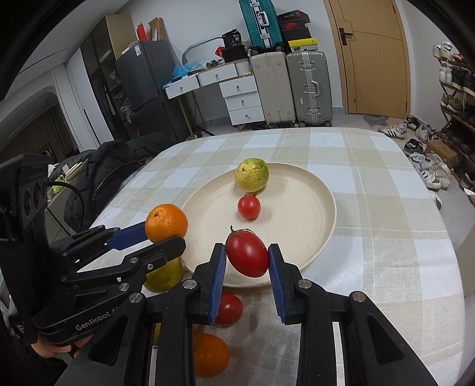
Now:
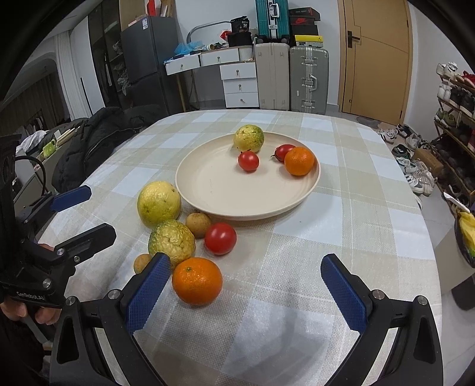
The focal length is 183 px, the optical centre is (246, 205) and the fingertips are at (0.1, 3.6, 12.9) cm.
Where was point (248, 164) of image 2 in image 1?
[248, 211]
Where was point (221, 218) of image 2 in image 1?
[225, 289]
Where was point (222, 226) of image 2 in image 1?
[227, 299]
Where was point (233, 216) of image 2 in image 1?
[238, 286]
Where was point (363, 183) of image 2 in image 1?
[385, 212]
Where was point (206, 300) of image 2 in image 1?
[215, 373]
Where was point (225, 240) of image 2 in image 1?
[230, 314]
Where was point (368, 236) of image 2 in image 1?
[392, 283]
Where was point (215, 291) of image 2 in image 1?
[222, 366]
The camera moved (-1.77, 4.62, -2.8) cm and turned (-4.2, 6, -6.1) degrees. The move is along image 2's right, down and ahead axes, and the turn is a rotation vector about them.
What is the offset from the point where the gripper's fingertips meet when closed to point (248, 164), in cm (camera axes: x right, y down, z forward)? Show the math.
Match in image 1: (248, 211)
Lens distortion: small
Without the rotation = (248, 211) rotated by (4.2, -6, 6.1) degrees = (229, 197)
Parallax in y = 197 − 164 = 33 px
Pixels from centre = 197 − 205 = -8 px
Depth = (focal length × move down − pixels from centre × move ahead) ÷ parallax = (183 × 4.62 − (-8) × (-2.8)) ÷ 33 = (845.46 − 22.4) ÷ 33 = 823.06 ÷ 33 = 24.9 cm
Right of the camera ≈ 0.3 cm
Down from the camera ≈ -5.8 cm
From the fingertips = (right, down, depth) − fingertips = (0.3, -5.8, 24.9) − (0.1, 3.6, 12.9) = (0.2, -9.4, 12.0) cm
Between the fingers? no
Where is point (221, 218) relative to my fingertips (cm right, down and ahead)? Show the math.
Match in image 1: (225, 289)
Lens distortion: too large to triangulate
Depth ≈ 18.8 cm
Right of the camera = (x − centre x) × depth ÷ focal length = (221 − 246) × 18.8 ÷ 183 = -2.6 cm
Down from the camera = (y − centre y) × depth ÷ focal length = (218 − 205) × 18.8 ÷ 183 = 1.3 cm
From the fingertips = (right, down, depth) − fingertips = (-2.6, 1.3, 18.8) − (0.1, 3.6, 12.9) = (-2.7, -2.3, 5.9) cm
Between the fingers? no
